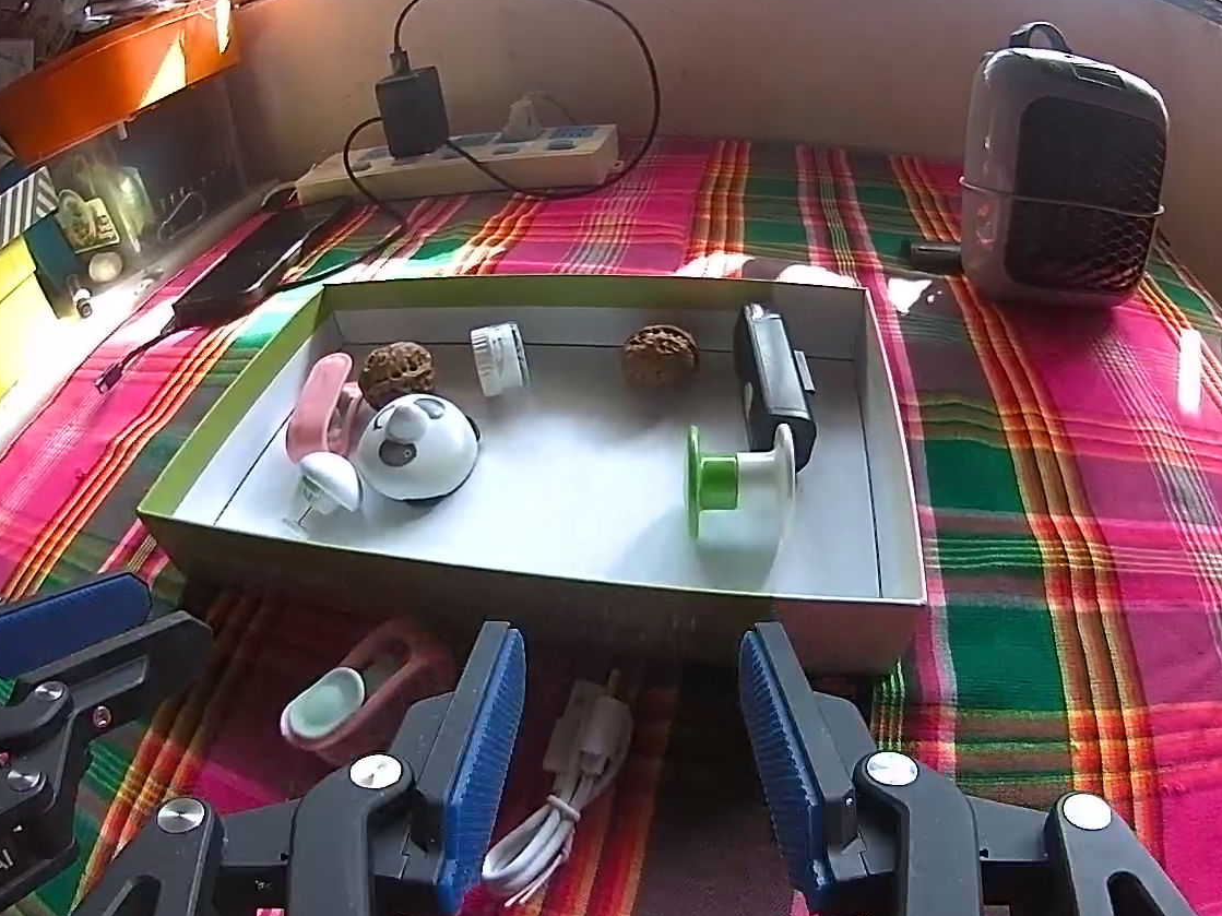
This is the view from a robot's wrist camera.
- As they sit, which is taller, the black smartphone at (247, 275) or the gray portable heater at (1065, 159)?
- The gray portable heater is taller.
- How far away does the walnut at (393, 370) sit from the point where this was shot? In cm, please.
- Somewhere near 24.5 centimeters.
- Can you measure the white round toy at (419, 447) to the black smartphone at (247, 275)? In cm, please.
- 24.9 centimeters
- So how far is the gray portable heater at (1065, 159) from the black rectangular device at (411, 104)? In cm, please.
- Just about 43.4 centimeters.
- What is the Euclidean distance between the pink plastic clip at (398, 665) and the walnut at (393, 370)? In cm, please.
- Roughly 12.6 centimeters.
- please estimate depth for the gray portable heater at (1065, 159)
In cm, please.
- 23.8 centimeters, roughly.
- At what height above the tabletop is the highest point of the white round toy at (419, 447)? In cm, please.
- Its top is 2.9 centimeters up.
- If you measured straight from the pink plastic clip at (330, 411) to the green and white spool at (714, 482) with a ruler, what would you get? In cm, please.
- roughly 14.4 centimeters
